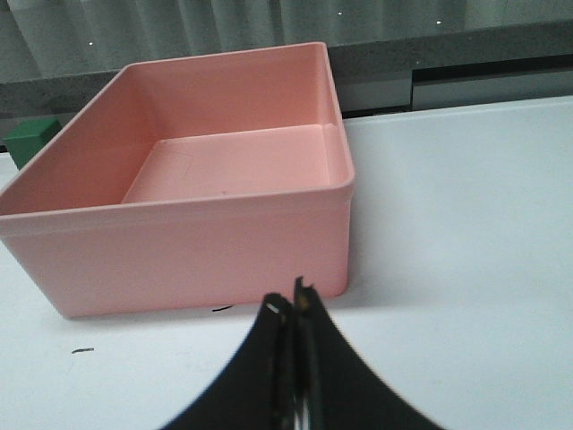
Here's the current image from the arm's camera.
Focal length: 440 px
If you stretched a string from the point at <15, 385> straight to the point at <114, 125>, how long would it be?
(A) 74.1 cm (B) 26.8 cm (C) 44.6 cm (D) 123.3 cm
(B) 26.8 cm
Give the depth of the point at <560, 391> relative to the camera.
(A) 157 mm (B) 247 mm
(B) 247 mm
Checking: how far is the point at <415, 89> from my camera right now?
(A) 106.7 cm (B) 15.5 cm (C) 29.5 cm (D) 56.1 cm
(D) 56.1 cm
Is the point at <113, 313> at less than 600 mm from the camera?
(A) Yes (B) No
(A) Yes
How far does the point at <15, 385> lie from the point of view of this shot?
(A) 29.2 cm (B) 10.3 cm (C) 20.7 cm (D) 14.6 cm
(A) 29.2 cm
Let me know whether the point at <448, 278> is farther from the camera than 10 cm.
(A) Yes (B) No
(A) Yes
